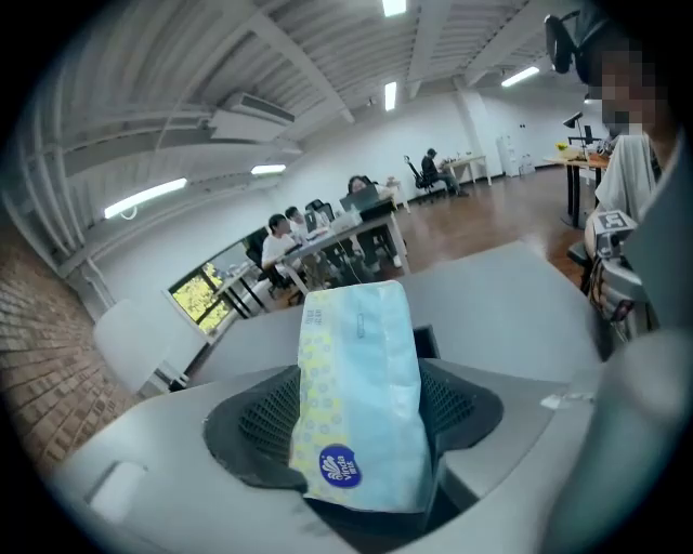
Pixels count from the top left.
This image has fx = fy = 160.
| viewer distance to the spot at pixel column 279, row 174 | 378.7 cm. |
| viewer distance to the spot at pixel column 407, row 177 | 321.6 cm. |
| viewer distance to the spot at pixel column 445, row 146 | 262.2 cm. |
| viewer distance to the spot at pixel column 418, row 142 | 272.6 cm. |
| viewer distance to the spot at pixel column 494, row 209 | 178.7 cm. |
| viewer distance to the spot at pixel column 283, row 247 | 173.2 cm. |
